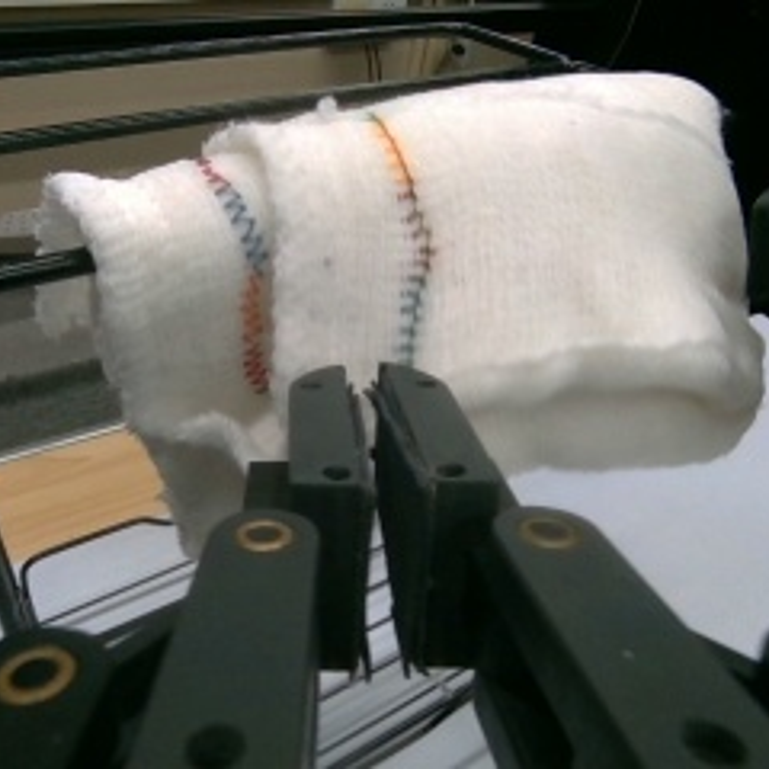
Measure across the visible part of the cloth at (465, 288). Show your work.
Physical span ≈ 13.4 cm
Edges: (99, 357), (745, 237)
Apparent span = √((745 - 99)² + (357 - 237)²) = 657 px
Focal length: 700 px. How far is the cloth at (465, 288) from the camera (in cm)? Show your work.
Distance = focal length × physical span / apparent span = 700 × 13.4 / 657 = 14.3 cm
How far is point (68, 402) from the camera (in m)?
1.404
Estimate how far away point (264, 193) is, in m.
0.127
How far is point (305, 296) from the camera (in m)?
0.125
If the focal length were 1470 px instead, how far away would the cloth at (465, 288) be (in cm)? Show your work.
Distance = focal length × physical span / apparent span = 1470 × 13.4 / 657 = 30.0 cm
